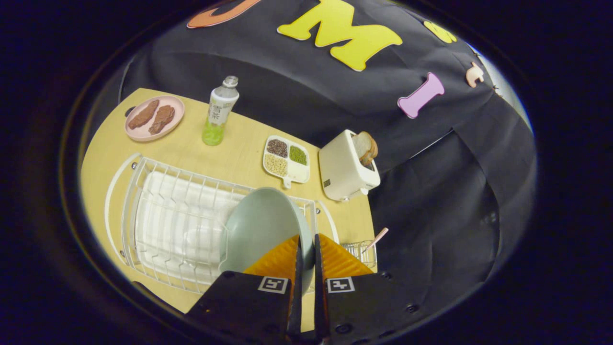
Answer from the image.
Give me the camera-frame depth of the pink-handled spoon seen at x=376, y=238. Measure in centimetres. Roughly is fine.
Around 37 cm.

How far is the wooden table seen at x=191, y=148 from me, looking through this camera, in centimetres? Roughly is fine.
I'd say 33 cm.

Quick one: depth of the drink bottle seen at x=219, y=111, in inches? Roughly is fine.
Estimated at 10 in.

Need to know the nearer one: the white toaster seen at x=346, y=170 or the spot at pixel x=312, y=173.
The white toaster seen at x=346, y=170 is closer.

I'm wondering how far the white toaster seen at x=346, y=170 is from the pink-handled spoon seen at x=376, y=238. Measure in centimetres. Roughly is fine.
~25 cm

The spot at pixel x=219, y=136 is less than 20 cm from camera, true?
No

